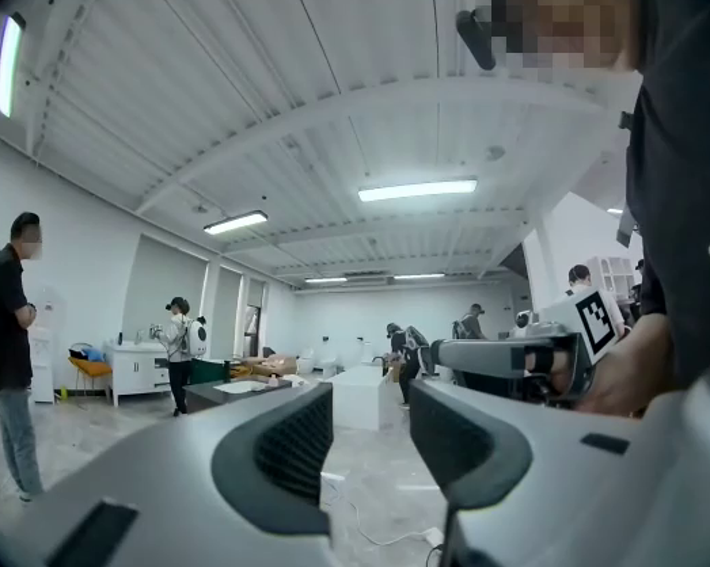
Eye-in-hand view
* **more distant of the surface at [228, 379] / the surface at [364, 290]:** The surface at [364, 290].
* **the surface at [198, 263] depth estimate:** 366 centimetres.
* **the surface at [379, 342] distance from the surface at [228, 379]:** 418 centimetres.
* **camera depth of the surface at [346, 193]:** 244 centimetres.
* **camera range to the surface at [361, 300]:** 551 centimetres.
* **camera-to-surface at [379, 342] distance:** 525 centimetres.
